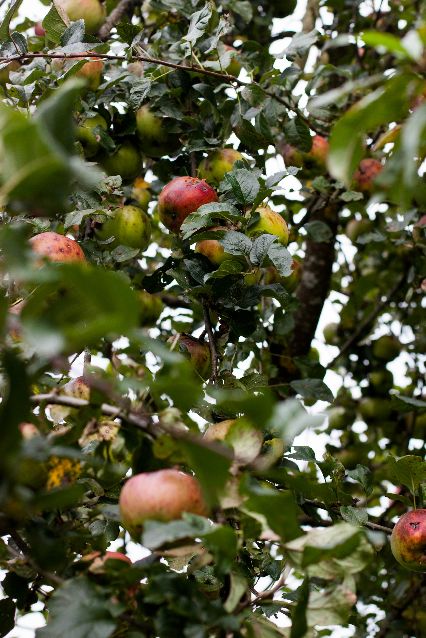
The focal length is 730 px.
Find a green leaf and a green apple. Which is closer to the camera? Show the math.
Green leaf: pixel (313, 389), depth ≈ 106.7 cm
Green apple: pixel (126, 228), depth ≈ 96.7 cm
Depths: 96.7 < 106.7
Closer: green apple
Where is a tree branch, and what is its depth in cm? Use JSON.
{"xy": [211, 341], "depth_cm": 85.4}
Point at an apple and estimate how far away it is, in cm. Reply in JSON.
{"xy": [159, 498], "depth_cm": 59.6}
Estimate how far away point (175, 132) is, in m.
0.985
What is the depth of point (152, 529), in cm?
56.2
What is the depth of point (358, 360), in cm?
157.3
